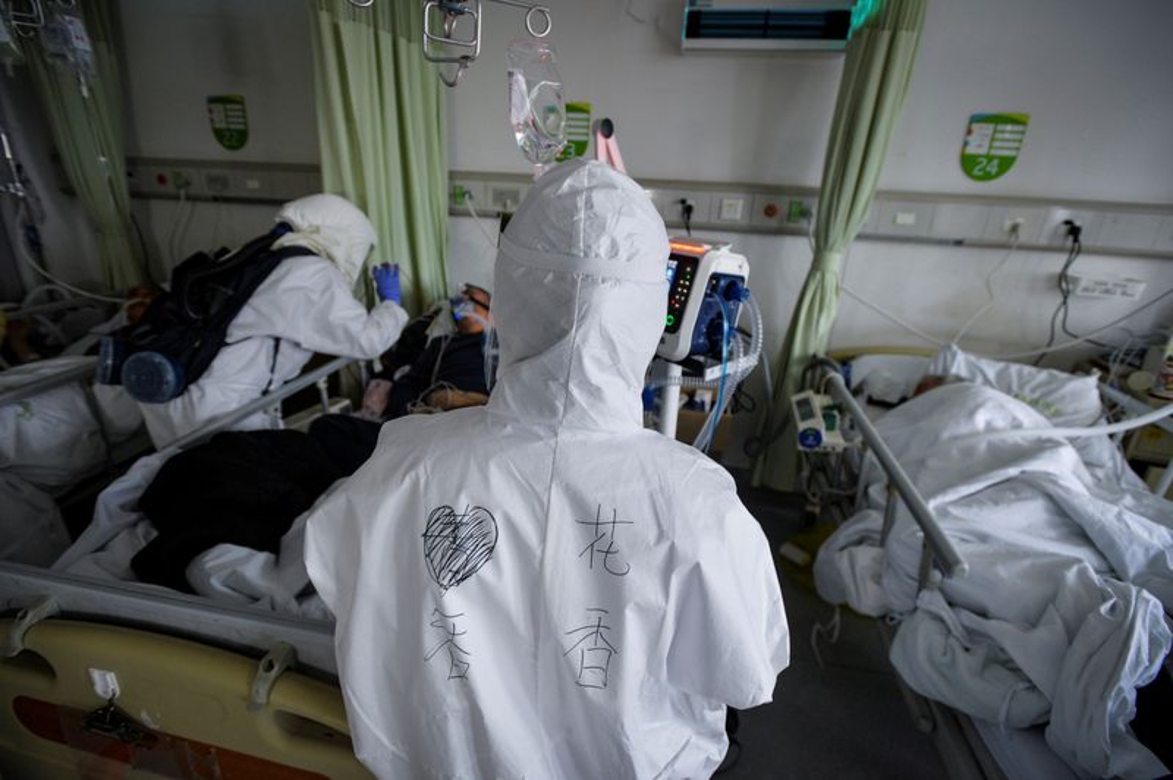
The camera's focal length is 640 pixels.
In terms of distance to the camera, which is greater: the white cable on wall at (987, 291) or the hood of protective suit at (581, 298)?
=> The white cable on wall.
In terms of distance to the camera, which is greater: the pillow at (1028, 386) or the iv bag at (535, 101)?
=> The pillow.
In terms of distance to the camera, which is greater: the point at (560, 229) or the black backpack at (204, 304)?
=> The black backpack at (204, 304).
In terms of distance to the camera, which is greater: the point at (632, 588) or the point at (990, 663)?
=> The point at (990, 663).
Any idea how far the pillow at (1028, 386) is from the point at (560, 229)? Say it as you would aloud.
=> Sixty-seven inches.
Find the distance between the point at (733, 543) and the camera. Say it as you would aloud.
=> Thirty-two inches.
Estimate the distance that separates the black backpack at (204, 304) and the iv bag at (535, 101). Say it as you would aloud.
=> Thirty-seven inches.
